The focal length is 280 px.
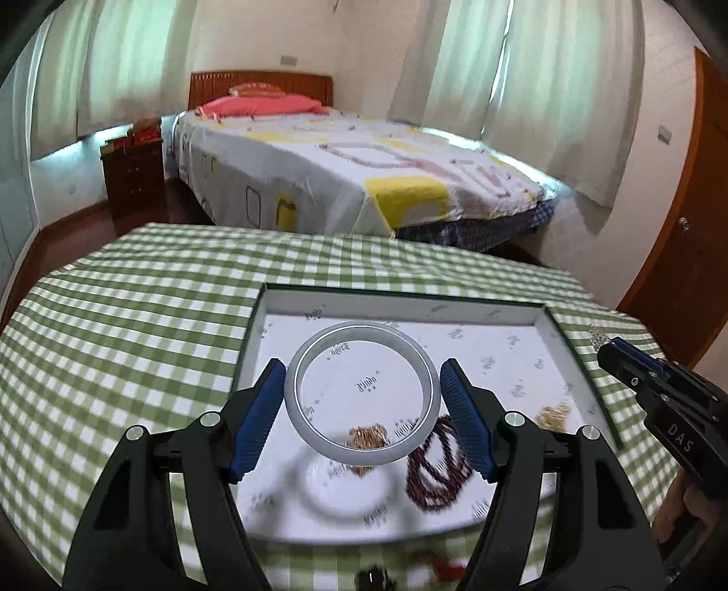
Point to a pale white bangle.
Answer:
(300, 409)

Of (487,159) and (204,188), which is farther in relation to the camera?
(487,159)

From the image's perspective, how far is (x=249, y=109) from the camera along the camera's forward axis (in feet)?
4.703

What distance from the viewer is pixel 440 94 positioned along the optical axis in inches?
57.35

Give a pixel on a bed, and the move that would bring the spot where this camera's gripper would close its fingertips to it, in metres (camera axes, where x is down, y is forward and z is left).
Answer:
(346, 177), offset (-0.232, 0.316, 0.030)

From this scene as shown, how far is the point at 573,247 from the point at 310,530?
180.1 centimetres

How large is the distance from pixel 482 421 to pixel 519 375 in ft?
0.726

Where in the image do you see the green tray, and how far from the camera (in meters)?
(401, 303), 0.277 meters

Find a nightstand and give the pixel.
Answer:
(132, 182)

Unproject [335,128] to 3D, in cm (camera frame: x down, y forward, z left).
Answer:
(-69.3, 103.0, 12.2)

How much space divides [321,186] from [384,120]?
1.911m

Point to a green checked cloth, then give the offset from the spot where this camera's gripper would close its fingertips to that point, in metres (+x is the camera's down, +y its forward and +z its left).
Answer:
(137, 327), offset (0.000, 0.085, 0.231)

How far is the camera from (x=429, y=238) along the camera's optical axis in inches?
22.60

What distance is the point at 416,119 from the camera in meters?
1.681

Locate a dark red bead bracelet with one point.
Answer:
(437, 468)

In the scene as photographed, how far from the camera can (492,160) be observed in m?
1.219

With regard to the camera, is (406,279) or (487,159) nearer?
(406,279)

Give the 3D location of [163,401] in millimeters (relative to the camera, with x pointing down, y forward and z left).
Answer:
(86, 170, 161)

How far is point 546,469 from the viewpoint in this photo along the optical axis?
0.060 m

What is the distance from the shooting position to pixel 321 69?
80.57 inches

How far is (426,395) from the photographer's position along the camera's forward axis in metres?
0.121

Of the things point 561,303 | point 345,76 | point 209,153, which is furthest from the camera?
point 345,76

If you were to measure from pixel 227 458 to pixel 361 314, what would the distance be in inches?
8.75
